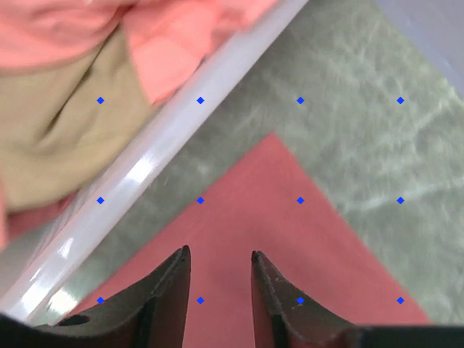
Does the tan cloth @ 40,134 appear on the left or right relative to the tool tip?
Left.
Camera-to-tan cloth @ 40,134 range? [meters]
~0.171 m.
